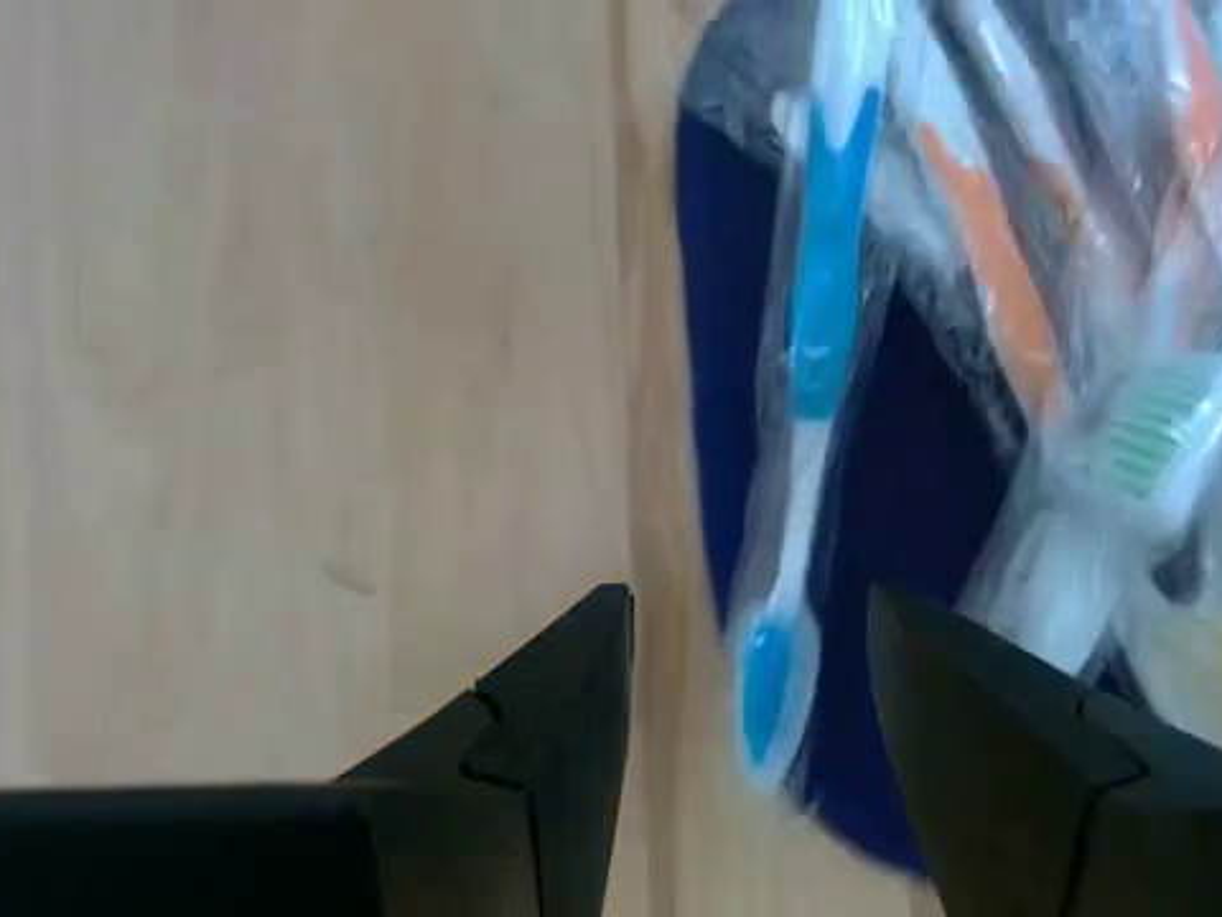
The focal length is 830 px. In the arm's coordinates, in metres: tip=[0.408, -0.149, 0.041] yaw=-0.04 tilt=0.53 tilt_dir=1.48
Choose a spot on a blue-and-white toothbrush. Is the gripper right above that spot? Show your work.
Blue-and-white toothbrush: pixel (803, 383)
Spot straight below the gripper: (717, 612)
Offset right in the picture ≈ 0.015 m
Offset up in the picture ≈ 0.041 m
Picture right, in the arm's axes = (cos(yaw), sin(yaw)) = (cos(-0.04), sin(-0.04)) = (0.999, -0.040)
Picture up, in the arm's axes = (-sin(yaw), cos(yaw)) = (0.040, 0.999)
Move = offset right * picture right + offset up * picture up = 0.015 * (0.999, -0.040) + 0.041 * (0.040, 0.999) = (0.017, 0.040) m
New position = tip + move = (0.408, -0.149) + (0.017, 0.040) = (0.425, -0.109) m
Distance to move = sqrt(0.017^2 + 0.040^2) = 0.043 m
Lined up (within 0.02 m)? 0.043 >= 0.02, so no
